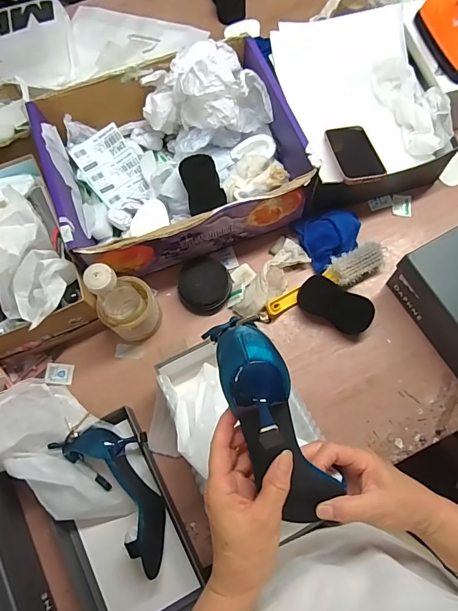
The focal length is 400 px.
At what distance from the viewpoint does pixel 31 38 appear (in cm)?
88.9

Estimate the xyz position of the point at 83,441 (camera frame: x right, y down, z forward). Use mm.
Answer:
(-218, 208, 601)

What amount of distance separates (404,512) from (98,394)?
0.503 m

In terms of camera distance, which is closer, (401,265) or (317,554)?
(317,554)

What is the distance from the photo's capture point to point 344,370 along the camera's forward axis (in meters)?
0.658

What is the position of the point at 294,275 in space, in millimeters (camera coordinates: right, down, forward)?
(122, -51, 728)

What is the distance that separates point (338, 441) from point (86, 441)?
39.1 cm

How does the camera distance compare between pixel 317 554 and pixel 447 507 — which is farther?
pixel 317 554

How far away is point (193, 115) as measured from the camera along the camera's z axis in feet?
2.299

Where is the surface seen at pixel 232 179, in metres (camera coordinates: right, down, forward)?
(0.008, -0.217, 0.714)

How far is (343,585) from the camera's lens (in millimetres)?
328

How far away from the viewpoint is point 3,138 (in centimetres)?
73.5

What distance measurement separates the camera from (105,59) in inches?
27.69

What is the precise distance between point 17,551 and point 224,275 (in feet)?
1.674

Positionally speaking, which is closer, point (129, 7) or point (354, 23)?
point (354, 23)

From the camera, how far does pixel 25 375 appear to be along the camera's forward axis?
0.683 m

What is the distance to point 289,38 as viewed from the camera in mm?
754

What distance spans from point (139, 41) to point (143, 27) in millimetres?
282

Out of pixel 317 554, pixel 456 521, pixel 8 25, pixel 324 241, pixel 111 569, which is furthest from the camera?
pixel 8 25

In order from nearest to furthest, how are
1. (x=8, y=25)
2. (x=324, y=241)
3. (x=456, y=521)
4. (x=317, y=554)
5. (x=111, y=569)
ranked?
(x=456, y=521), (x=317, y=554), (x=111, y=569), (x=324, y=241), (x=8, y=25)

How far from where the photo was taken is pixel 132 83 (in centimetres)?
73.1

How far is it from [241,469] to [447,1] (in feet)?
2.733

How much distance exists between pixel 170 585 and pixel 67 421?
28.9 centimetres
